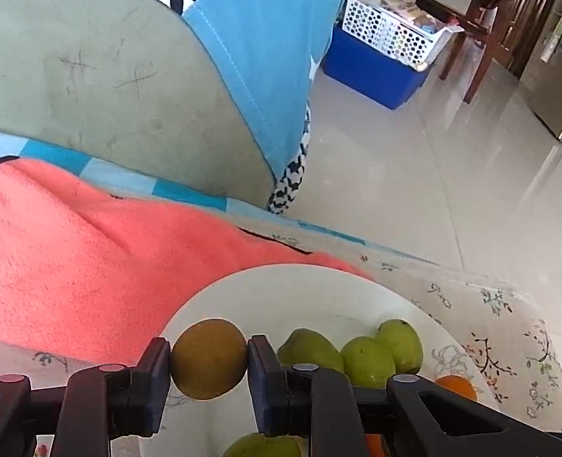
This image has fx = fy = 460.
Question: From where the camera sits, does the spot at pixel [5, 162] lie nearer than the spot at pixel [472, 192]? (yes/no)
Answer: yes

Question: How far away from the viewer does the spot at pixel [251, 207] sit? (Unit: cm)
Answer: 35.8

Question: What's the length of the vector from the spot at pixel [543, 199] to the spot at pixel [472, 192]? (Unit: cm)
Answer: 51.7

Question: whats closer to the camera the spot at pixel [136, 341] or the spot at pixel [554, 199]
Answer: spot at pixel [136, 341]

Question: Give me the direct distance from the spot at pixel [136, 341] to the spot at pixel [251, 207]. (Unit: cm)
Answer: 17.1

Question: Find the distance between the spot at pixel [543, 199] and the camera. (Unit: cm)
Answer: 165.5

Question: What is the distance between the camera and the spot at pixel [217, 413]? (Unit: cm)
Answer: 19.6

Question: how far is the spot at pixel [554, 199] from the spot at pixel [5, 162] in real life
(Unit: cm)
Answer: 198.3

